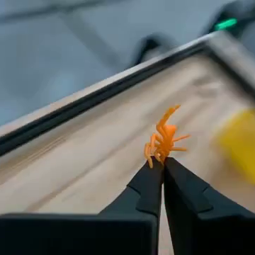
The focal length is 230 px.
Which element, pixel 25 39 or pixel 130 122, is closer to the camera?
pixel 130 122

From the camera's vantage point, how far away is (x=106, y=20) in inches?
81.92

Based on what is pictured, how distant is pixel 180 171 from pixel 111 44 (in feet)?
6.494

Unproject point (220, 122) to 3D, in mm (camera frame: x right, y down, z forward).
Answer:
(223, -13, 535)

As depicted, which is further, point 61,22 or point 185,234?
point 61,22

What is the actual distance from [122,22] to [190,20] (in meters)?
0.971

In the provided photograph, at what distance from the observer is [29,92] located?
143.4 centimetres

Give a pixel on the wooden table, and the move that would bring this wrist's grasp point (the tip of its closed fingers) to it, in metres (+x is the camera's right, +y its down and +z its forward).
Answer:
(77, 169), offset (-0.095, 0.047, 0.259)

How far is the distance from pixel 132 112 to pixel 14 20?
66.00 inches

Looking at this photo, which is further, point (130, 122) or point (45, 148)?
point (130, 122)

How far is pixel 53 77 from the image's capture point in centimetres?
155.3

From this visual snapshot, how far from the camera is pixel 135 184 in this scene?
7.5 centimetres

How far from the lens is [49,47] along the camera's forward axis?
168.1cm

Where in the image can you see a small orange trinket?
[164, 140]

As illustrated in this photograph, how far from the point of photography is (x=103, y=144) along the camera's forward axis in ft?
1.330

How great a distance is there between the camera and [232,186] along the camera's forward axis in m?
0.444

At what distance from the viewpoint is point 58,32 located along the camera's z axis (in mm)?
1791

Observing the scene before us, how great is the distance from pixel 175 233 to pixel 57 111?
35.4cm

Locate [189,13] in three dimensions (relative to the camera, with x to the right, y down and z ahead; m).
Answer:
(0.752, -1.383, 2.728)
